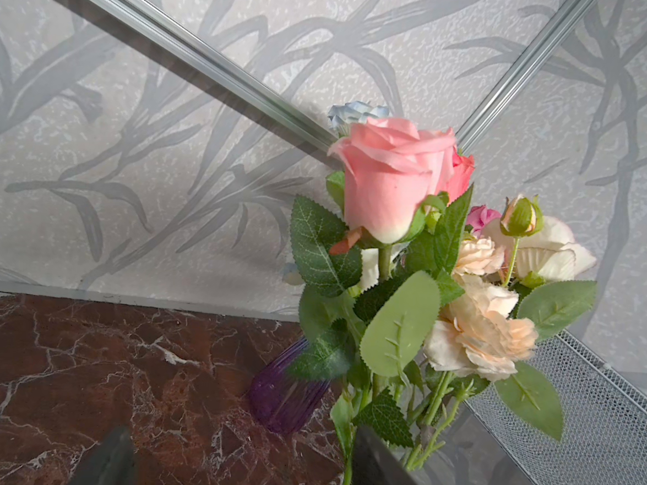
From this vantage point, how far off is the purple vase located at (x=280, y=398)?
approx. 587 mm
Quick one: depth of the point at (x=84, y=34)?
approx. 358 mm
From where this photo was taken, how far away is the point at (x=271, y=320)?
approx. 853 mm
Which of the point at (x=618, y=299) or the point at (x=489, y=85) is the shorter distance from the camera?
the point at (x=618, y=299)
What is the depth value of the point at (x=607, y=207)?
approx. 757 mm
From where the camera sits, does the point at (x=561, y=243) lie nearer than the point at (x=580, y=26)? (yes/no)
yes
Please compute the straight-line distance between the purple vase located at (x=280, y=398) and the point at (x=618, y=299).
approx. 571 mm
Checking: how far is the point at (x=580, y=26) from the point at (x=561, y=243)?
approx. 693 mm
